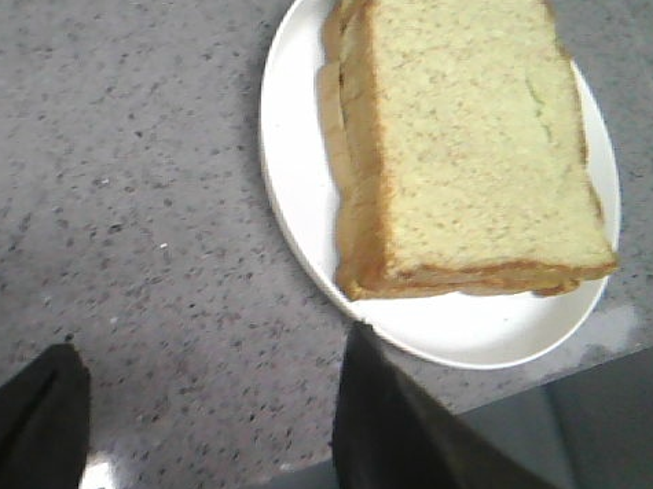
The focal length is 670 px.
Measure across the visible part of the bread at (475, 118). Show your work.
True size ≈ 11.2 cm
Edge pixels: (325, 133), (579, 109)
Apparent size = √((579 - 325)² + (133 - 109)²) = 255 px
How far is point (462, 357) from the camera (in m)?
0.270
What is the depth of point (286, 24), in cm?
26.9
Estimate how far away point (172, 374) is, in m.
0.236
